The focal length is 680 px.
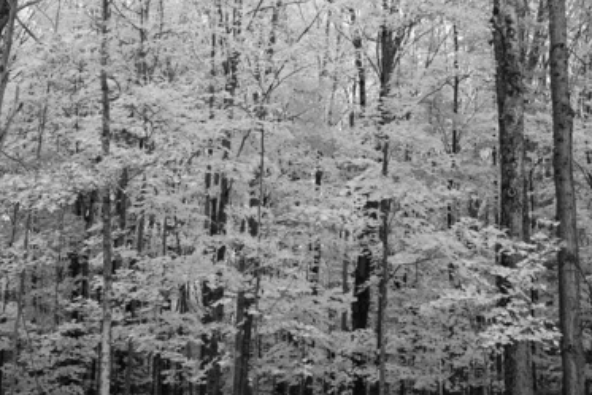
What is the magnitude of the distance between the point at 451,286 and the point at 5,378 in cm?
1563

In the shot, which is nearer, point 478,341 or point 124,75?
point 124,75

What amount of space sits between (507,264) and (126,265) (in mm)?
9524

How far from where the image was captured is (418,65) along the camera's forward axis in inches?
825

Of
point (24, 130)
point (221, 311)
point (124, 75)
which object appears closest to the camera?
point (124, 75)

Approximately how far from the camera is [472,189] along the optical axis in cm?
1645

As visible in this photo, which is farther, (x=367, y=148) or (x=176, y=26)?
(x=367, y=148)

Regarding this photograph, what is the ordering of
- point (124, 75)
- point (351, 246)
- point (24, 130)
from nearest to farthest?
point (124, 75)
point (351, 246)
point (24, 130)

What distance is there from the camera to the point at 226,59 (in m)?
11.8

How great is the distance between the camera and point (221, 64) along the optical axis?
42.3ft

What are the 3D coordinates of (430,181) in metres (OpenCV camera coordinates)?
(3.24, -0.37, 16.36)

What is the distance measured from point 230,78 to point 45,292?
1232 cm

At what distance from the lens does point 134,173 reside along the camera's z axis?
11.2 m

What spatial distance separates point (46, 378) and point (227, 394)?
51.0 ft

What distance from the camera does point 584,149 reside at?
60.3 feet

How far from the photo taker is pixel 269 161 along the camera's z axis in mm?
13593

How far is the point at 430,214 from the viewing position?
13.6m

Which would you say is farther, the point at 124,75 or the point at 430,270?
the point at 430,270

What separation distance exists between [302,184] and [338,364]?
4609 mm

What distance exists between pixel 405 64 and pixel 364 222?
37.0 ft

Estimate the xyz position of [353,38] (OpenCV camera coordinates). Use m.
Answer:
(1.22, -3.39, 14.68)

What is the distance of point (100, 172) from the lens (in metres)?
10.2

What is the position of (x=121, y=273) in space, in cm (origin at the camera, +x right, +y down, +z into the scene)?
(-331, 145, 1268)
